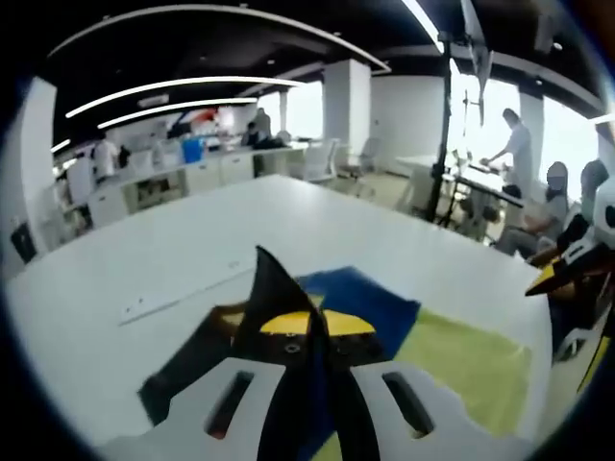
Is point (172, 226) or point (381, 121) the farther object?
point (381, 121)

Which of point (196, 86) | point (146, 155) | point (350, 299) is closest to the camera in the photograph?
point (350, 299)

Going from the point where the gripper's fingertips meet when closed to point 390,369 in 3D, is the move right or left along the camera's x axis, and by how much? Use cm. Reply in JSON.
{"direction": "right", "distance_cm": 2.9}

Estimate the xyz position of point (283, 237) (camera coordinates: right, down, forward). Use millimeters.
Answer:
(-70, 25, 453)

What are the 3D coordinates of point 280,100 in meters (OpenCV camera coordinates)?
(-1.026, -3.689, 5.101)

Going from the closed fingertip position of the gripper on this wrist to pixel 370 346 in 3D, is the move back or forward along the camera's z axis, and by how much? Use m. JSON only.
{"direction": "back", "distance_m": 0.051}

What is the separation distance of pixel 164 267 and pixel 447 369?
0.51 metres

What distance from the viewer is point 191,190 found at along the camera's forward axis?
1771 millimetres

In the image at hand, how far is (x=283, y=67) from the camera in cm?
382.5

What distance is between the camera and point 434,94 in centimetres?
302.8

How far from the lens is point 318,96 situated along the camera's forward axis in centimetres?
438.5

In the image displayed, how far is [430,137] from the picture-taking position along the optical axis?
348.6 centimetres

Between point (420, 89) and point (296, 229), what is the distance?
15.071 feet

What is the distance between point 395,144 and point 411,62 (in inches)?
80.35

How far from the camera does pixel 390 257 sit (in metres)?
0.38

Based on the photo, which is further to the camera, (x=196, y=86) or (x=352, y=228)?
(x=196, y=86)

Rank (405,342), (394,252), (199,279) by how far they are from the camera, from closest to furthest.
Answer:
(405,342)
(199,279)
(394,252)

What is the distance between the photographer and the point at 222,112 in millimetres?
4905

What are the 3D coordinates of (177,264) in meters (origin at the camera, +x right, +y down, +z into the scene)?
(-0.281, 0.078, 0.343)

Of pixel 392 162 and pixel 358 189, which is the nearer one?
pixel 358 189

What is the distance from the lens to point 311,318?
99mm

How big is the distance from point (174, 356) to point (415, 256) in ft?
1.47

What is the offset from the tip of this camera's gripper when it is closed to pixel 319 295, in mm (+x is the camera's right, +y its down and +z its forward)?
(9, 51, 166)

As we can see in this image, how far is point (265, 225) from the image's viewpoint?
50.7 cm

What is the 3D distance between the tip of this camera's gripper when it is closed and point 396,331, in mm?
169

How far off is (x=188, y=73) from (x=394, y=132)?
492.8cm

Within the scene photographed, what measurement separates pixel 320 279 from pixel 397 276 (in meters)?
0.14
